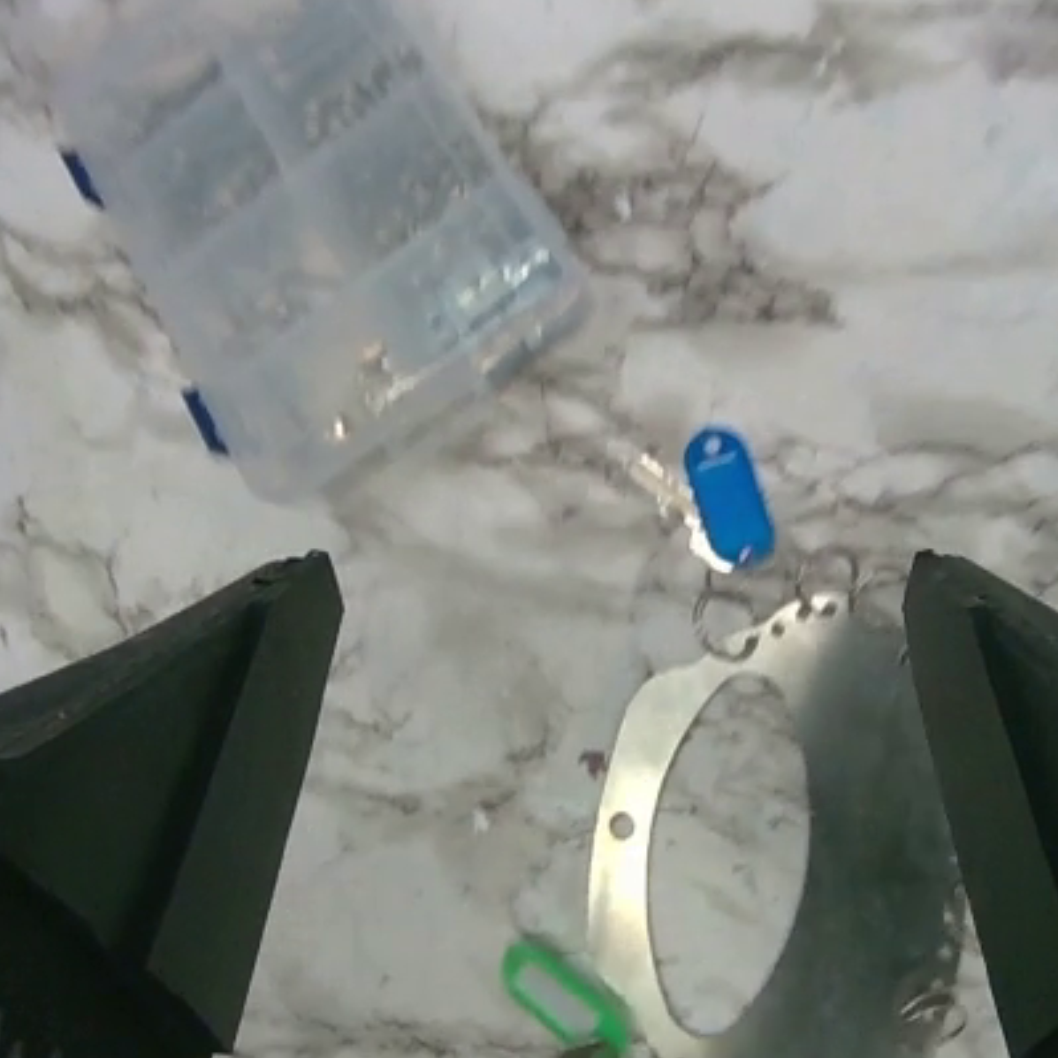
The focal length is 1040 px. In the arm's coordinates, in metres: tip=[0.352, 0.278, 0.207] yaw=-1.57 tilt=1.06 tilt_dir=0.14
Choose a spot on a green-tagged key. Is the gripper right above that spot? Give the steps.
Green-tagged key: at (555, 993)
Where the gripper would land: (795, 611)
Offset right in the picture ≈ -0.083 m
Offset up in the picture ≈ -0.124 m
Picture right, in the arm's axes = (cos(yaw), sin(yaw)) = (cos(-1.57), sin(-1.57)) = (0.001, -1.000)
Picture up, in the arm's axes = (-sin(yaw), cos(yaw)) = (1.000, 0.001)
Move = offset right * picture right + offset up * picture up = -0.083 * (0.001, -1.000) + (-0.124) * (1.000, 0.001) = (-0.124, 0.083) m
Target = tip + move = (0.352, 0.278) + (-0.124, 0.083) = (0.228, 0.361) m
Length of the move = sqrt((-0.124)^2 + 0.083^2) = 0.149 m
Lined up (within 0.02 m)? 0.149 >= 0.02, so no
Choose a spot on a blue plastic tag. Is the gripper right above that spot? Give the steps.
Blue plastic tag: at (719, 470)
Where the gripper would land: (795, 611)
Offset right in the picture ≈ -0.024 m
Offset up in the picture ≈ 0.047 m
Picture right, in the arm's axes = (cos(yaw), sin(yaw)) = (cos(-1.57), sin(-1.57)) = (0.001, -1.000)
Picture up, in the arm's axes = (-sin(yaw), cos(yaw)) = (1.000, 0.001)
Move = offset right * picture right + offset up * picture up = -0.024 * (0.001, -1.000) + 0.047 * (1.000, 0.001) = (0.047, 0.024) m
Target = tip + move = (0.352, 0.278) + (0.047, 0.024) = (0.399, 0.302) m
Length of the move = sqrt(0.047^2 + 0.024^2) = 0.053 m
Lined up (within 0.02 m)? 0.053 >= 0.02, so no
